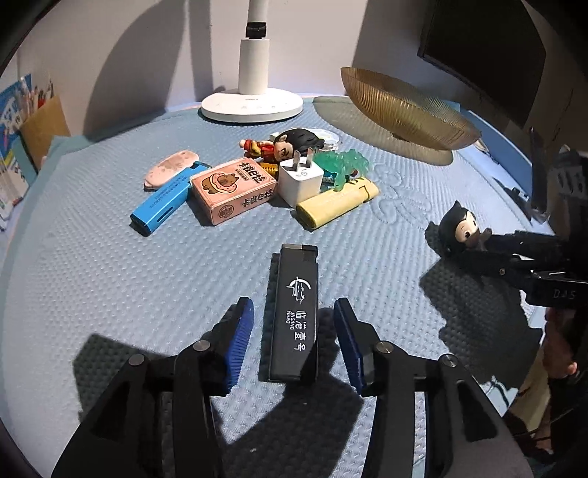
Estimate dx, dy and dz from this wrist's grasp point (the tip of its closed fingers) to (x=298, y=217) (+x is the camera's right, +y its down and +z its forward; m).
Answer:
(0.006, -0.055, 0.038)

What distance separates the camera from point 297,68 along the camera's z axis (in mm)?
346

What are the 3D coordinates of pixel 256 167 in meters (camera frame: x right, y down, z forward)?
(-0.027, -0.062, 0.171)

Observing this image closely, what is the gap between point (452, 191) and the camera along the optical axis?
0.228 metres

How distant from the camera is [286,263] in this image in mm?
130

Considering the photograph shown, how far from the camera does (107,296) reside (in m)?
0.111

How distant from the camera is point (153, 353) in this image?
98 millimetres

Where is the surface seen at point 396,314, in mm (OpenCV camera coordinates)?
(67, 45, 128)

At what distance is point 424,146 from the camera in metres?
0.269

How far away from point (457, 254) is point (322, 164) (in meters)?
0.140

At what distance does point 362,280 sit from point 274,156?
0.412ft

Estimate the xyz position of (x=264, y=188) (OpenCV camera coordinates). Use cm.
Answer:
(-1.9, -4.1, 16.0)

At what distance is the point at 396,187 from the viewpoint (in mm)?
212

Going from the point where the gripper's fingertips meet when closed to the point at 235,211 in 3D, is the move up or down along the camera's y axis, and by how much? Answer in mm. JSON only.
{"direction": "up", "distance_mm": 59}

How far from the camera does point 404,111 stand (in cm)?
21.9

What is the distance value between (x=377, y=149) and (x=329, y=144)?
0.277ft

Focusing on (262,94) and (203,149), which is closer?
(203,149)

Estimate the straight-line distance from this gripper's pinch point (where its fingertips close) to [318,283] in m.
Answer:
0.022

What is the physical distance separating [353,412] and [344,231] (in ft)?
0.407

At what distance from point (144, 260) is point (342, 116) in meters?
0.331

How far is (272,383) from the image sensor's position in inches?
3.91

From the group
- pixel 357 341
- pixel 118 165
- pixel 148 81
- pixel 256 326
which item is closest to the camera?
pixel 357 341

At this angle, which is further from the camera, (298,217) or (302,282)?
(298,217)

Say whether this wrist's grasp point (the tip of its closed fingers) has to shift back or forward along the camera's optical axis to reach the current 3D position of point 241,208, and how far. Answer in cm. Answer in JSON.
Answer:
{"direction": "forward", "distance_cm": 3.0}

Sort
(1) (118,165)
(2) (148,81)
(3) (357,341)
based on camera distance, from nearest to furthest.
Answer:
1. (3) (357,341)
2. (1) (118,165)
3. (2) (148,81)

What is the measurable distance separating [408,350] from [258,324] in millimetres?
92

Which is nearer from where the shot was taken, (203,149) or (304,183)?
(304,183)
